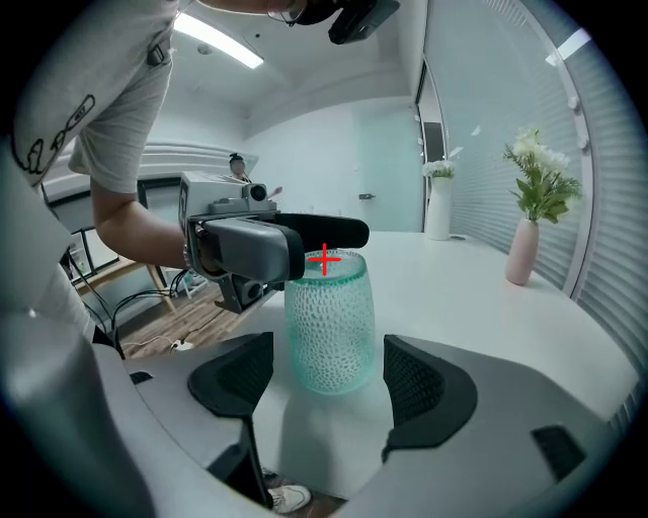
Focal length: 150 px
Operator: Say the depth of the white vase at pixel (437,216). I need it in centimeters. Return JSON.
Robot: {"answer_cm": 48}
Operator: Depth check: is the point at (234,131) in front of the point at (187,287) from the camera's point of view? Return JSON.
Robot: {"answer": false}
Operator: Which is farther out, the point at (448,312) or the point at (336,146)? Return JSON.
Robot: {"answer": "point at (336,146)"}
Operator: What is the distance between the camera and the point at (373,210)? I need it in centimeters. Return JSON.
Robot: {"answer_cm": 204}
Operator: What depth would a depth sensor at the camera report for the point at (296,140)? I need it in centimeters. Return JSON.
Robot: {"answer_cm": 205}
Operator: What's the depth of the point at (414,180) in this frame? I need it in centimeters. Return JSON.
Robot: {"answer_cm": 168}
